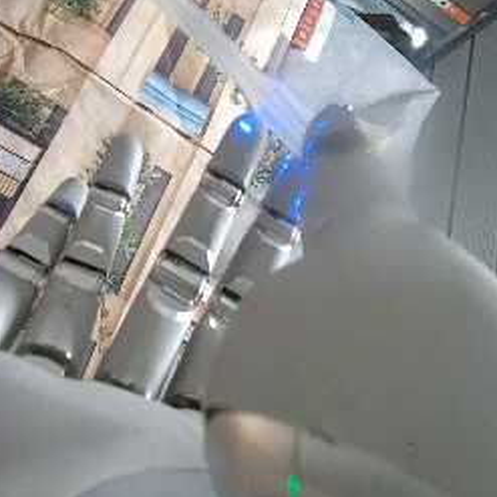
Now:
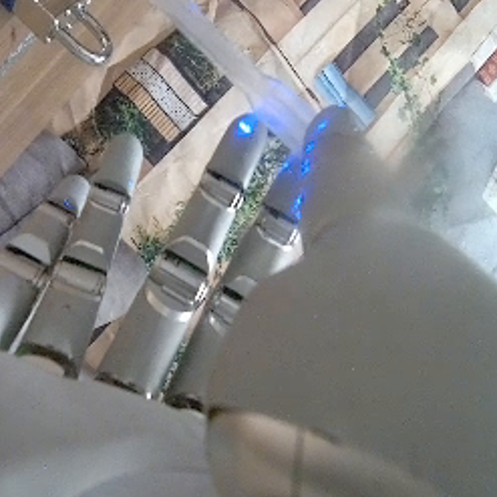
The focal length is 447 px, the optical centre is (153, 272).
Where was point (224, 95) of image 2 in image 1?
[56, 134]
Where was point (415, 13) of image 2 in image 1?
[217, 5]
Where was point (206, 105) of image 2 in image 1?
[40, 149]
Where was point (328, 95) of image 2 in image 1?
[160, 102]
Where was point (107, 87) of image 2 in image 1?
out of view
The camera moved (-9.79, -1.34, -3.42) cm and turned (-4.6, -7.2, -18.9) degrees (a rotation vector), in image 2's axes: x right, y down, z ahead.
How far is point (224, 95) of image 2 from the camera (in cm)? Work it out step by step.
Same point in image 1: (56, 134)
Lens distortion: small, but non-square pixels can throw off triangulation
Estimated depth ~ 71.2 cm
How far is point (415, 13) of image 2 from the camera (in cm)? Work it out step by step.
Same point in image 1: (217, 5)
Lens distortion: small, but non-square pixels can throw off triangulation
Estimated depth ~ 81.5 cm
